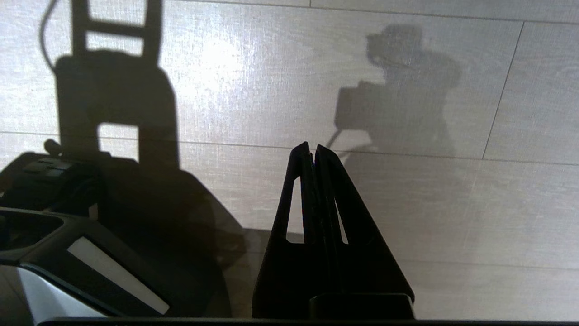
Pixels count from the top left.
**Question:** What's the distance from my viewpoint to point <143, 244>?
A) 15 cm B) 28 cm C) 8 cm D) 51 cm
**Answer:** D

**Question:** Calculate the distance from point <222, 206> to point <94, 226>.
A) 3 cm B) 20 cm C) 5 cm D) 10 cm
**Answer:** B

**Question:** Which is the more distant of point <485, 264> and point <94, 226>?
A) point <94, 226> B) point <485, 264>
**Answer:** B

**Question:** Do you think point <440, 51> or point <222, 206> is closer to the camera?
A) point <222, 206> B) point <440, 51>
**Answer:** B

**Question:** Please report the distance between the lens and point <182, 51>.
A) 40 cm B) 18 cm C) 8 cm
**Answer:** A

